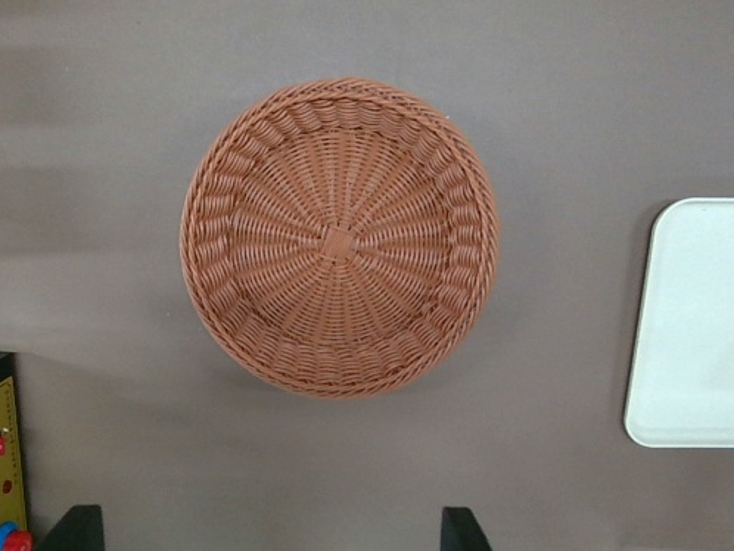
How far does the hand need to go straight ahead to be even with the basket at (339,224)?
The basket: 42.0 centimeters.
Lateral offset, tool tip to the basket?
About 3.4 centimeters right.
